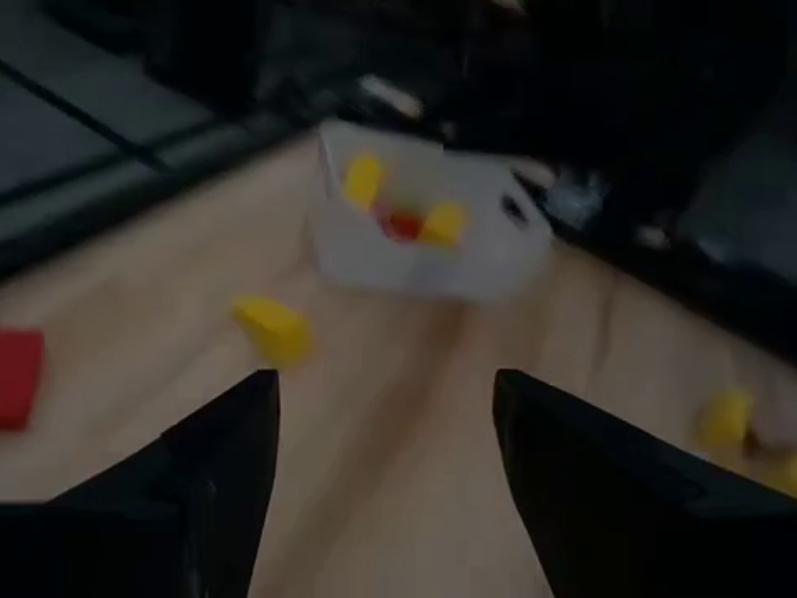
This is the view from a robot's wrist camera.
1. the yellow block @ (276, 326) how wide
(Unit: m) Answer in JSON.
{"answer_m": 0.034}
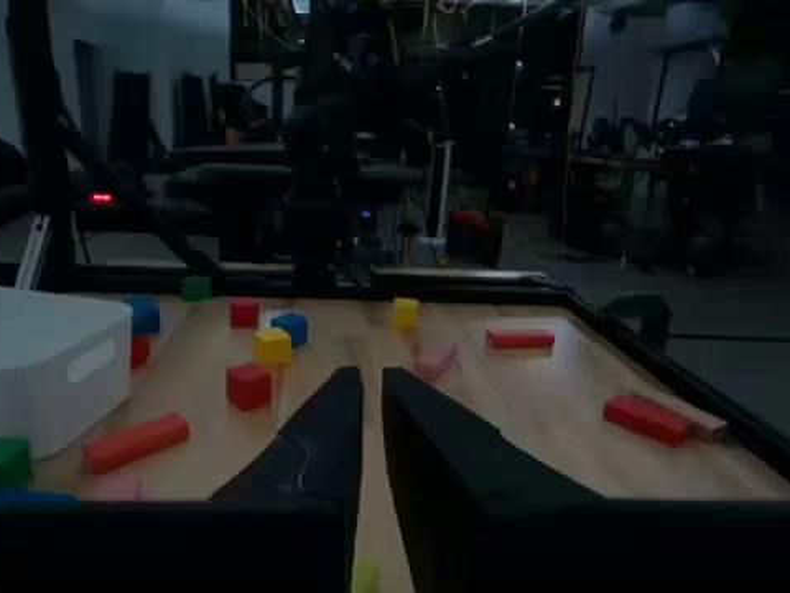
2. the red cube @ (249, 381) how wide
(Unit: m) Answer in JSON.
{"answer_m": 0.039}
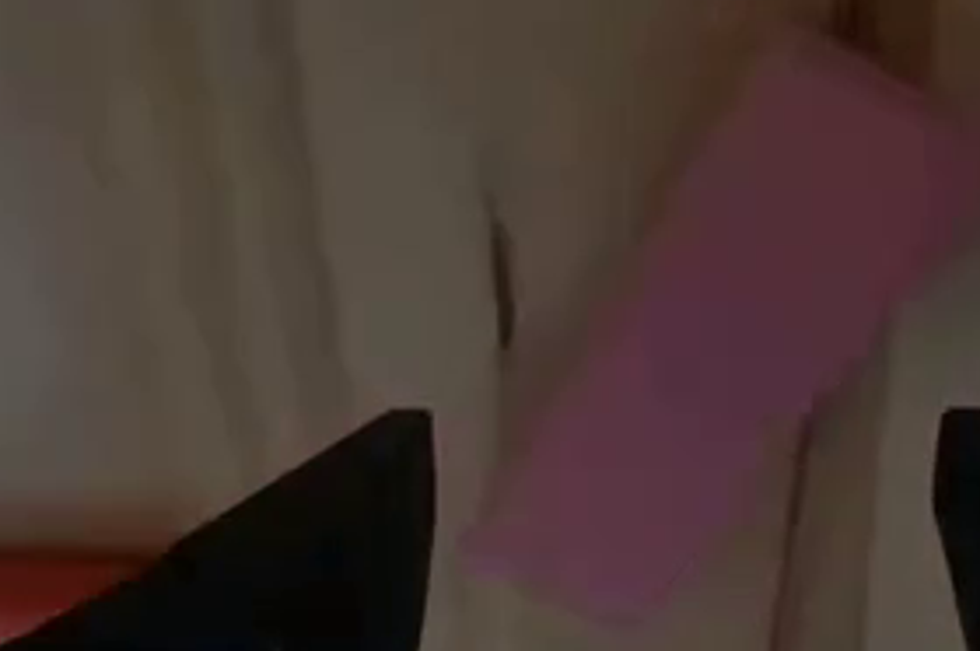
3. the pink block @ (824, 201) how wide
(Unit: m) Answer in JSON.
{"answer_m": 0.024}
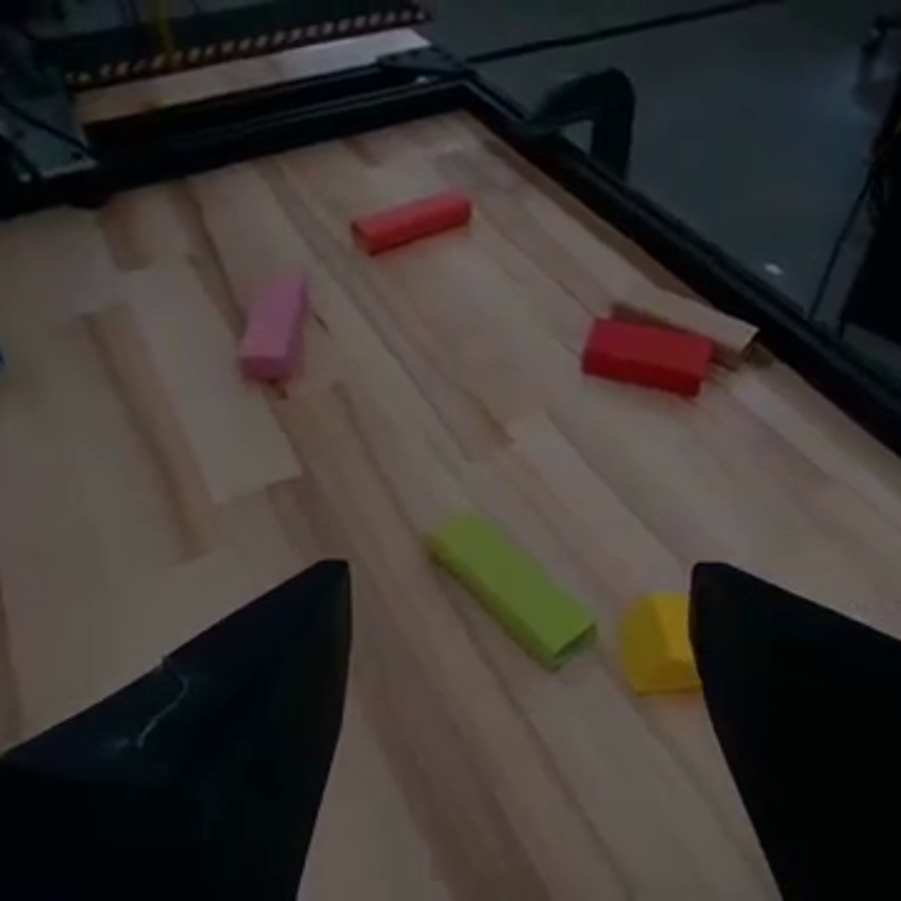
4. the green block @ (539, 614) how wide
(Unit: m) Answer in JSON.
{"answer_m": 0.026}
